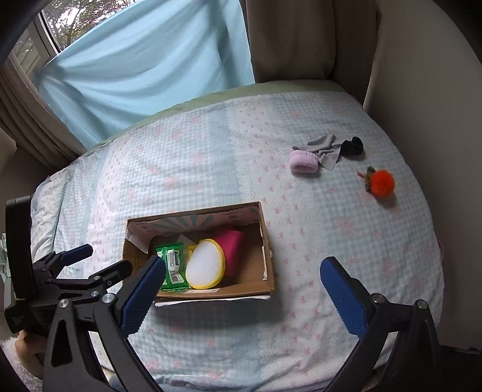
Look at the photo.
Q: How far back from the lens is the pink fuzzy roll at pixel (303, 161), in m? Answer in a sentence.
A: The pink fuzzy roll at pixel (303, 161) is at a depth of 0.427 meters.
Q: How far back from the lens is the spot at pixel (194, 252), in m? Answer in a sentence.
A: The spot at pixel (194, 252) is at a depth of 0.391 meters.
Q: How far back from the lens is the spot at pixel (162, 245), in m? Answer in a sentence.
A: The spot at pixel (162, 245) is at a depth of 0.397 meters.
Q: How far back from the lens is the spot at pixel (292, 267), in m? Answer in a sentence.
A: The spot at pixel (292, 267) is at a depth of 0.370 meters.
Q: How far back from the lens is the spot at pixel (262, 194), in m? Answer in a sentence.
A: The spot at pixel (262, 194) is at a depth of 0.456 meters.
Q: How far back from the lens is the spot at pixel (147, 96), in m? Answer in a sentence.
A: The spot at pixel (147, 96) is at a depth of 0.805 meters.
